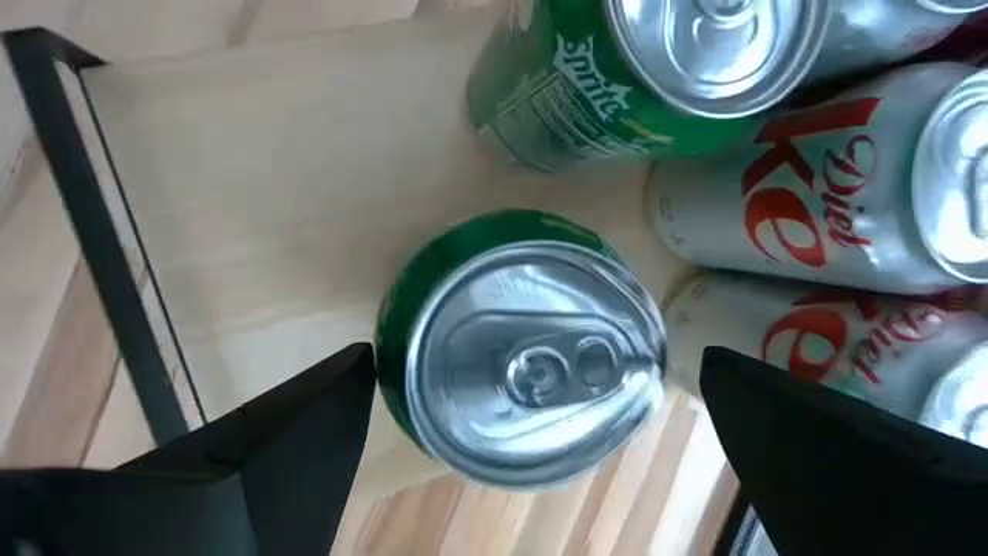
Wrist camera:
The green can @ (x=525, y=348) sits 0.9 centimetres from the gripper's fingertips.
